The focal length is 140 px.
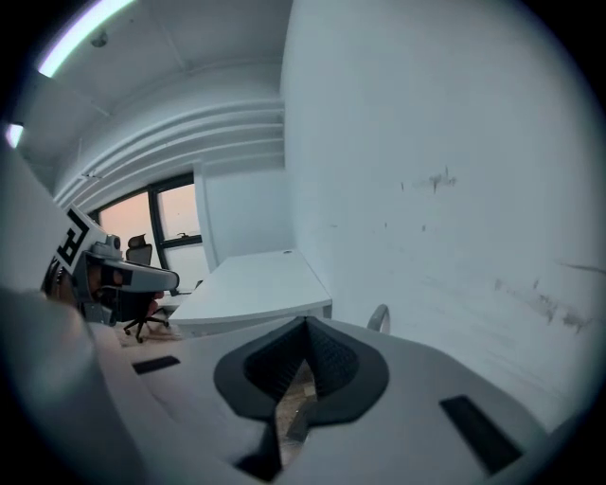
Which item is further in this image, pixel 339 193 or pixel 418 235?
pixel 339 193

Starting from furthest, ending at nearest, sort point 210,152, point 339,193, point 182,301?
point 182,301 → point 210,152 → point 339,193

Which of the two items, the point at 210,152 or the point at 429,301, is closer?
the point at 429,301

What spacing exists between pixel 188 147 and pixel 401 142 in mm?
2095

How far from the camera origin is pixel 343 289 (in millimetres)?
374

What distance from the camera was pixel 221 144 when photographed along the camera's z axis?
4.298 feet

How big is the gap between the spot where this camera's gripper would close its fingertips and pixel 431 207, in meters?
0.167

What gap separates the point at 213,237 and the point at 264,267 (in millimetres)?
1115

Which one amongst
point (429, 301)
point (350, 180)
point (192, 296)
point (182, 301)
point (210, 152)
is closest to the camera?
point (429, 301)

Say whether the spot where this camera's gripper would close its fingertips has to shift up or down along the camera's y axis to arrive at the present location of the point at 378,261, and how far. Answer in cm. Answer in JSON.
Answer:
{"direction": "up", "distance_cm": 2.7}

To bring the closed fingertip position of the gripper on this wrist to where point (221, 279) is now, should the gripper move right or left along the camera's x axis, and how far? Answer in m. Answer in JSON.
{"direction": "left", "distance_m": 0.446}

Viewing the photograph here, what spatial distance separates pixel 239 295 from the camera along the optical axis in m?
0.550

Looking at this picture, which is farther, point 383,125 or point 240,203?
point 240,203

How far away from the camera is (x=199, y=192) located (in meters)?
1.384

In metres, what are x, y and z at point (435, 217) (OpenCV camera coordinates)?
(0.133, -0.029, 0.114)

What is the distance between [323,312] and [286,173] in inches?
53.28

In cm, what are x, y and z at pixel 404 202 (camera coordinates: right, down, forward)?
(12.3, -5.4, 15.0)

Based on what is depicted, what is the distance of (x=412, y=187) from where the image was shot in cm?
13.4

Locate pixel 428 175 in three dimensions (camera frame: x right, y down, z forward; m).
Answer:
(0.128, -0.072, 0.111)

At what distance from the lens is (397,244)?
6.84 inches

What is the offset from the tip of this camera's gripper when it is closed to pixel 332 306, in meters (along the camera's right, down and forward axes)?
(0.109, 0.160, 0.371)

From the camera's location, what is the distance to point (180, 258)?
1748 mm

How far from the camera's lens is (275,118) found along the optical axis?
1.131 metres

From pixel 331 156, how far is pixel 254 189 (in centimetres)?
140.8

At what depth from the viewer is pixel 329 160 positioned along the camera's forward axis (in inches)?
13.19

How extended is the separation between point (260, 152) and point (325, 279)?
1610mm
